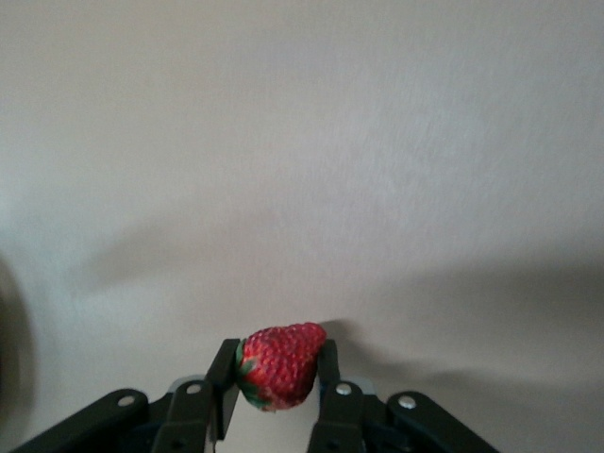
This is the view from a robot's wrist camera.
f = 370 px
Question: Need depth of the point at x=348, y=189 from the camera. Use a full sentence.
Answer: The point at x=348, y=189 appears at a camera distance of 16.5 centimetres.

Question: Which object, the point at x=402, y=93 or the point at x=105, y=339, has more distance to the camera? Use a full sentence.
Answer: For the point at x=402, y=93 versus the point at x=105, y=339, the deeper object is the point at x=105, y=339.

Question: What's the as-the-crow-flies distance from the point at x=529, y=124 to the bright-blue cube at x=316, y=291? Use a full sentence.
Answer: No bright-blue cube in view, so I can't say.

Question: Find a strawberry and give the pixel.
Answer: x=280, y=364

